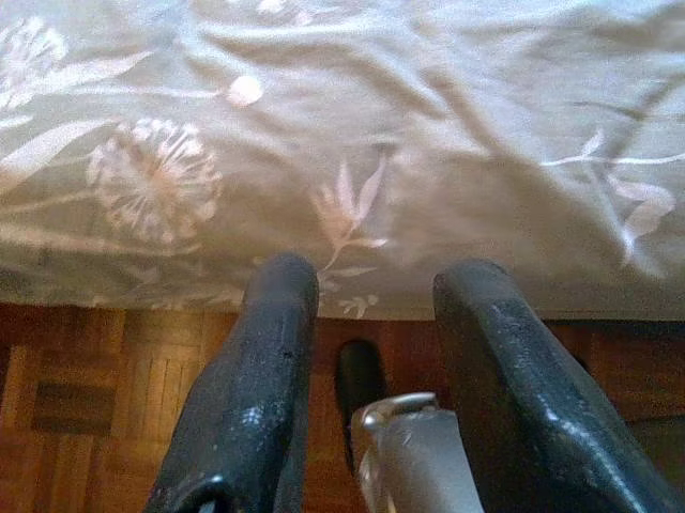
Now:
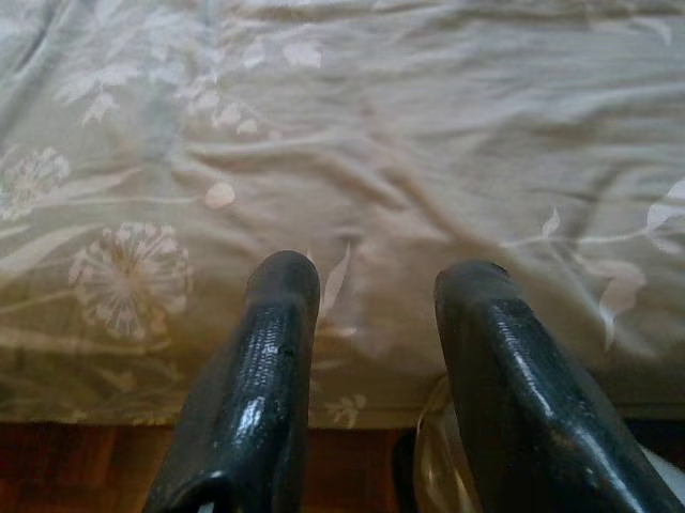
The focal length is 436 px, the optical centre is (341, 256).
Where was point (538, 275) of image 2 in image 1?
[573, 196]
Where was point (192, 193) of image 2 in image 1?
[212, 87]
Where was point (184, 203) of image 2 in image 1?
[205, 98]
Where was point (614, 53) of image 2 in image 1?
out of view
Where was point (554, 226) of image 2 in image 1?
[596, 145]
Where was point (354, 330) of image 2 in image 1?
[384, 241]
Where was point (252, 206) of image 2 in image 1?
[280, 106]
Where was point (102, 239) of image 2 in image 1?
[118, 137]
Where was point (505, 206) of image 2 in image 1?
[550, 121]
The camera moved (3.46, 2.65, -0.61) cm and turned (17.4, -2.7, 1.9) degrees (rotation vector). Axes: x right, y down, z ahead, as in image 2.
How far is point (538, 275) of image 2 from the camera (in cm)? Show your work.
In image 1: (573, 196)
Lens distortion: small
With the camera's turn undone = (573, 196) rotated by (-17.4, 2.7, -1.9) degrees = (601, 321)
Parallax in x = 601 - 538 = 63 px
Pixels from centre = 601 - 341 = 260 px
Depth = (focal length * move right - pixels from centre * move ahead) / parallax = (436 * 3.46 - 260 * (-0.61)) / 63 = (1508.56 - (-158.6)) / 63 = 1667.16 / 63 = 26.5 cm
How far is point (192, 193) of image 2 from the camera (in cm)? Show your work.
In image 1: (212, 87)
Lens distortion: small
With the camera's turn undone = (212, 87) rotated by (-17.4, 2.7, -1.9) degrees = (239, 232)
Parallax in x = 239 - 192 = 47 px
Pixels from centre = 239 - 341 = -102 px
Depth = (focal length * move right - pixels from centre * move ahead) / parallax = (436 * 3.46 - (-102) * (-0.61)) / 47 = (1508.56 - 62.22) / 47 = 1446.34 / 47 = 30.8 cm
